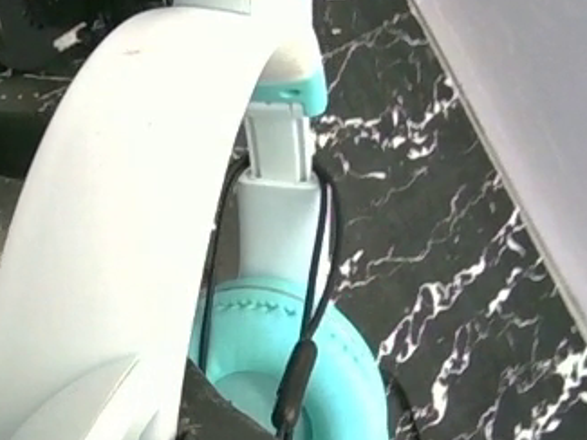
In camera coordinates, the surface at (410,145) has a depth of 668 mm.
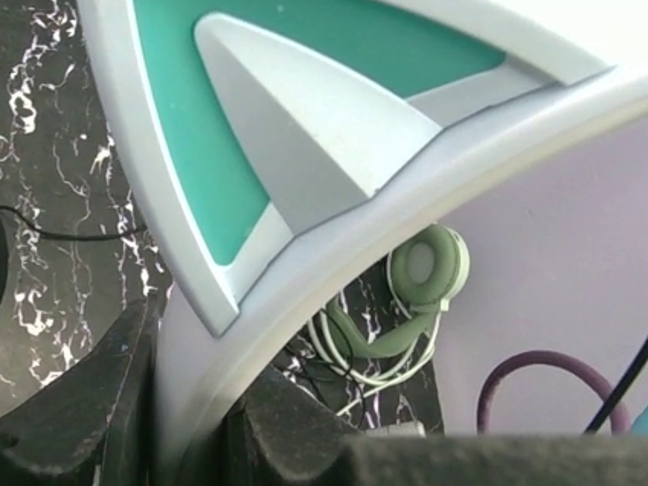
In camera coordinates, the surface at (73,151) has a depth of 607 mm.
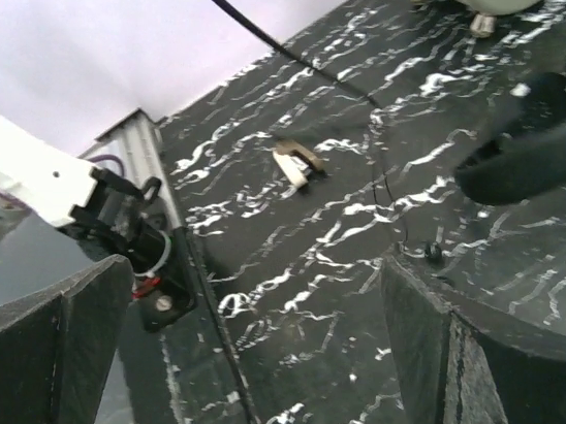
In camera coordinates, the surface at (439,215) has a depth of 449 mm.
